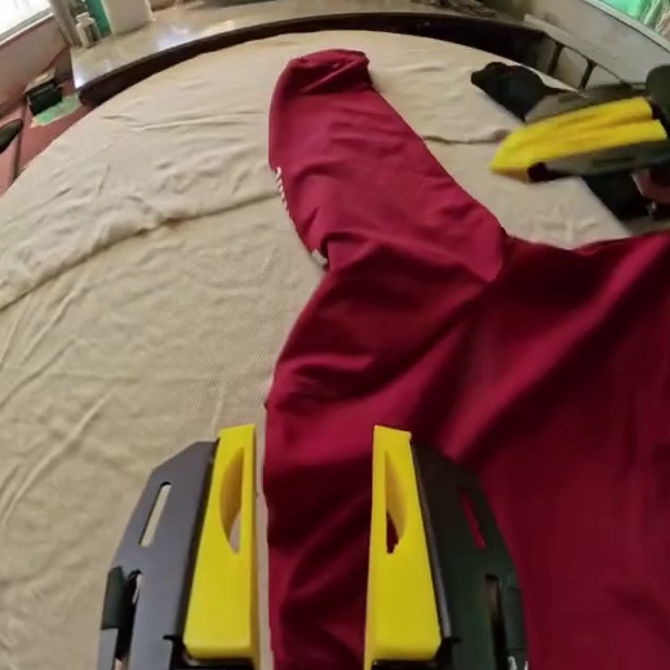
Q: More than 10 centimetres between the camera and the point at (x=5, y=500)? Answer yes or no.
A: yes
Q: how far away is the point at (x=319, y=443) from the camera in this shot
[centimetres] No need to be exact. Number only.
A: 20
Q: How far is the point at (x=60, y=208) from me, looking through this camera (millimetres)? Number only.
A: 348
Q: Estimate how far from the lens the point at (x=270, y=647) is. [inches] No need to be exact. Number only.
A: 6
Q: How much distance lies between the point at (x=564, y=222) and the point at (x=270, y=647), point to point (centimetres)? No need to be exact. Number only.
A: 47
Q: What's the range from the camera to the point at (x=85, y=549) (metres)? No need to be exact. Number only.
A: 0.18
